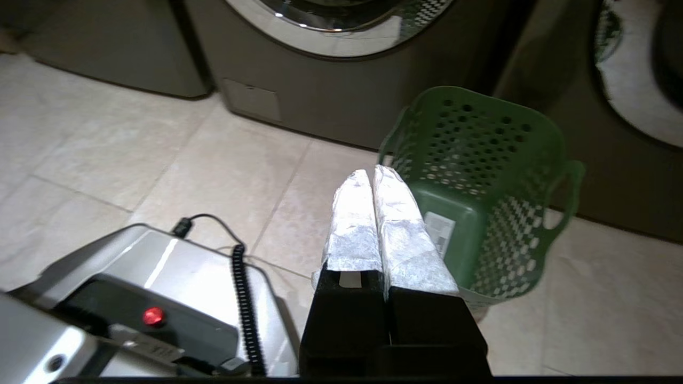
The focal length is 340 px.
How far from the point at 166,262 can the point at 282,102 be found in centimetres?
51.3

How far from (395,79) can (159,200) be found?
2.153 ft

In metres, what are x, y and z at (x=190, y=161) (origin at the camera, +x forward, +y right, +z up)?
(0.954, -0.419, 0.078)

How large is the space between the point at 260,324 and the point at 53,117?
1.03 metres

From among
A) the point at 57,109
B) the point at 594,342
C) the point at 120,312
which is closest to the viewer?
the point at 120,312

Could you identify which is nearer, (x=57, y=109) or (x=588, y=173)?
(x=588, y=173)

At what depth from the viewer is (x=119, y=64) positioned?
101.2 cm

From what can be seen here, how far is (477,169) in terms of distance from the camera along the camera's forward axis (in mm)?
798

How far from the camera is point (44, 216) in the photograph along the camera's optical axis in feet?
2.86

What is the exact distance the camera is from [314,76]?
0.80 m

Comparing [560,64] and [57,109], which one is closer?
[560,64]

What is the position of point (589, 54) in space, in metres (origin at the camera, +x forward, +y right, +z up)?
(0.552, 0.395, 0.217)

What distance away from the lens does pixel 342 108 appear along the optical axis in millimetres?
860

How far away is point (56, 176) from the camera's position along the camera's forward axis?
93.6cm

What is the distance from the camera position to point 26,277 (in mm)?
788

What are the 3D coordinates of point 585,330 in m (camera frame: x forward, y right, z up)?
(0.722, 0.511, -0.298)

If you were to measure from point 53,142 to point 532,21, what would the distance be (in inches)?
48.78

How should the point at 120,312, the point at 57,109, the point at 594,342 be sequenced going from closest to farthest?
1. the point at 120,312
2. the point at 594,342
3. the point at 57,109

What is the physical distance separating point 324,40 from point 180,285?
0.52m

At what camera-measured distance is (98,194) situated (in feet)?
2.96

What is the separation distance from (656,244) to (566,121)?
46.1 cm

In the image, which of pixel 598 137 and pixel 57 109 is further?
pixel 57 109

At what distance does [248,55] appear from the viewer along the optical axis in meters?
0.81
